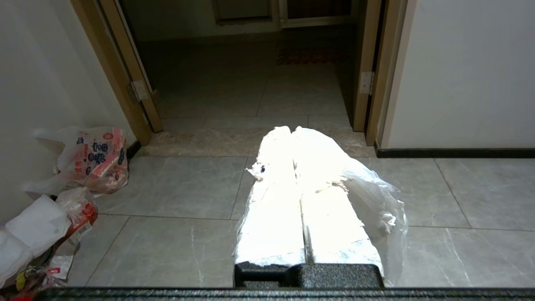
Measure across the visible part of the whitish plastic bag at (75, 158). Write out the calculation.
Actual size: about 24.1 cm
Opposite edges: (75, 127), (76, 185)
Apparent size = sqrt((76 - 75)^2 + (185 - 127)^2) = 58 px
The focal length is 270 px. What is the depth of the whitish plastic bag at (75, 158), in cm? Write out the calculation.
Distance from the camera = focal length * actual size / apparent size = 270 * 24.1 / 58 = 112.2 cm
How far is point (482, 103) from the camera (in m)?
0.970
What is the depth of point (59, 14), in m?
0.964
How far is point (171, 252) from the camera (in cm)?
90.0
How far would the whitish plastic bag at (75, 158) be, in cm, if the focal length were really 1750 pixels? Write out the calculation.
Distance from the camera = focal length * actual size / apparent size = 1750 * 24.1 / 58 = 727.2 cm
